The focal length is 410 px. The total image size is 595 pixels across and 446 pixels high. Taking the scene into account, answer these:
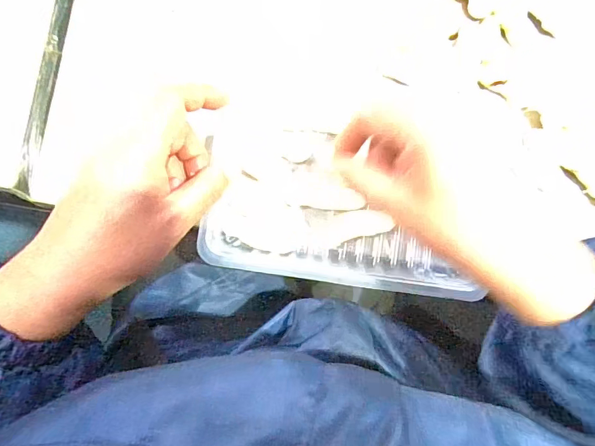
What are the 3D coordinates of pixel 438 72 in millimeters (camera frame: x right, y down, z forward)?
(113, -121, 326)

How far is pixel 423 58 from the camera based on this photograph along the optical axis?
327 millimetres

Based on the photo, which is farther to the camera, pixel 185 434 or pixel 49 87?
pixel 49 87

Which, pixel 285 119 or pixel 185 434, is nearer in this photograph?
pixel 185 434

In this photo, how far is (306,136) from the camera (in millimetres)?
314

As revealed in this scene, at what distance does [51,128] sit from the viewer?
1.064 feet

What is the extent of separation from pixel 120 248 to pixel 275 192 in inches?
4.67

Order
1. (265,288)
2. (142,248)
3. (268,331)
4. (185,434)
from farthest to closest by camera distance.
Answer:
(265,288) → (268,331) → (142,248) → (185,434)

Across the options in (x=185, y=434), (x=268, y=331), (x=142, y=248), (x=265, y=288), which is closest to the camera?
(x=185, y=434)

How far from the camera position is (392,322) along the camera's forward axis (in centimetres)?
31.5

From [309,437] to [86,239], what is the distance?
0.511 ft

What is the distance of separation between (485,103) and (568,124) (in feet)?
0.215

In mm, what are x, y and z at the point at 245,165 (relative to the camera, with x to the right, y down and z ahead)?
(-38, -42, 309)

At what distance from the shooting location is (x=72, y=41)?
0.326 metres

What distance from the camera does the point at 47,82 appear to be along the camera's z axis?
0.317 meters

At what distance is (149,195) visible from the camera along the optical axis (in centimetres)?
24.0

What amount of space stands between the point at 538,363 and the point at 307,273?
0.504ft

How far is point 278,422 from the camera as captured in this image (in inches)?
6.54

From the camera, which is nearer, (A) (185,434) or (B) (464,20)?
(A) (185,434)

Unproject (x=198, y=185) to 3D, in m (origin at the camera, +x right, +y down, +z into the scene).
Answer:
(-0.061, -0.023, 0.261)

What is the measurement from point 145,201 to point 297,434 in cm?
14.9

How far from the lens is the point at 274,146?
0.313 meters
